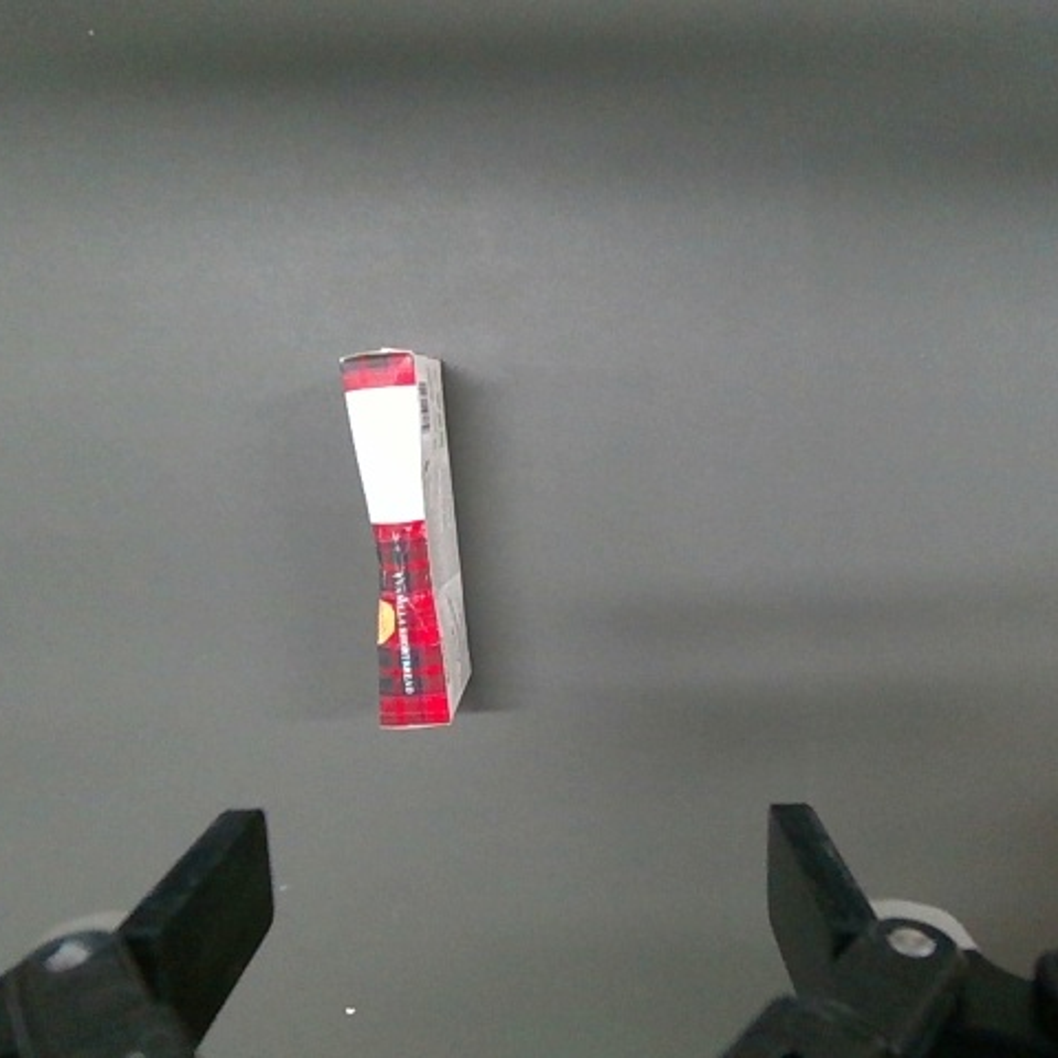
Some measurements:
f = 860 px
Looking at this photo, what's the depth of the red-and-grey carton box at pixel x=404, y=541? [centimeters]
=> Around 47.0 cm.
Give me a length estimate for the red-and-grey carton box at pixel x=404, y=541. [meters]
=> It's about 0.210 m long.
